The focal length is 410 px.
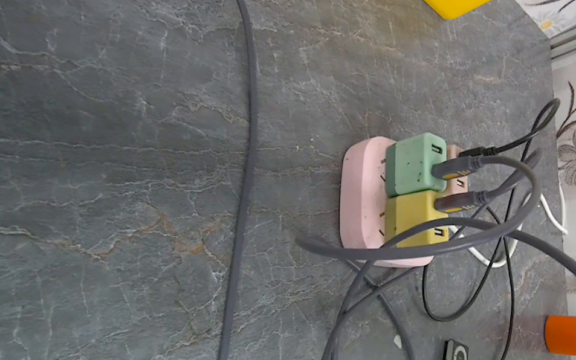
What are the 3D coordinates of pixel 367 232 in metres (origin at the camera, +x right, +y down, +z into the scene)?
(0.064, 0.038, 0.309)

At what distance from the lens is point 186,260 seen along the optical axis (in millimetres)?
259

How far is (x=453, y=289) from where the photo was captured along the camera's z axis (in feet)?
1.334

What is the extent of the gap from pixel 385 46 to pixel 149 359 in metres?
0.324

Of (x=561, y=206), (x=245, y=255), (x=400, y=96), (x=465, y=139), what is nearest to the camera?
(x=245, y=255)

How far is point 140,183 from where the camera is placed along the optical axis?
254mm

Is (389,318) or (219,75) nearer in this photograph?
(219,75)

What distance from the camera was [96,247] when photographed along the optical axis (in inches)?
9.28

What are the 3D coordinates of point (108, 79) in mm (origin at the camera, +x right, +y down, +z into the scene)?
(-92, -49, 256)

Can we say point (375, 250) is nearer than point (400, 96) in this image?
Yes

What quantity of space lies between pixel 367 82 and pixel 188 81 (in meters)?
0.169

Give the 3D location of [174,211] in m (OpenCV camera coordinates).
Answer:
(-0.063, 0.019, 0.261)

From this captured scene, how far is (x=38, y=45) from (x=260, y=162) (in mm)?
128

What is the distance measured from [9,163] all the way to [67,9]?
0.269ft

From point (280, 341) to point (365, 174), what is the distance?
0.438 feet

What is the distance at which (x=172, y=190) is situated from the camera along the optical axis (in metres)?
0.263

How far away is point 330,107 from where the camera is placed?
1.139 ft

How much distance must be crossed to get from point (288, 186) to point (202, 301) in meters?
0.097

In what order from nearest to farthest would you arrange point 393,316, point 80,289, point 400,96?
point 80,289 < point 393,316 < point 400,96

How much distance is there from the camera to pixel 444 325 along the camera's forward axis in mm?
387

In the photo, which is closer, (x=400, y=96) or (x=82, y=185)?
(x=82, y=185)

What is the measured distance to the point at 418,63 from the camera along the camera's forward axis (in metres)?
0.433

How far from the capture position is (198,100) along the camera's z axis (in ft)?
0.930
